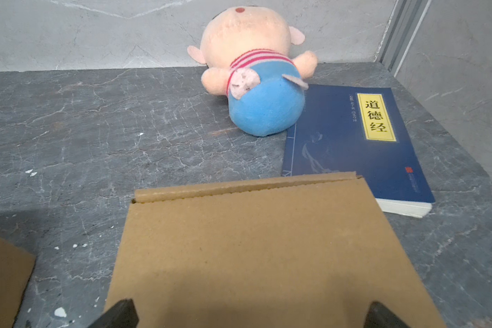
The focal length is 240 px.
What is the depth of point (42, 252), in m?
0.18
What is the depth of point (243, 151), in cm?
26.0
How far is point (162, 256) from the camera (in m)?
0.13
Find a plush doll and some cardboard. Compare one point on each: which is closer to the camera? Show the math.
Plush doll: pixel (252, 72), depth: about 22.2 cm
Cardboard: pixel (254, 267), depth: about 12.8 cm
Comparison: 12.8 < 22.2
Closer to the camera: cardboard
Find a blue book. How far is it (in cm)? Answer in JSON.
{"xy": [347, 133], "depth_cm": 26.2}
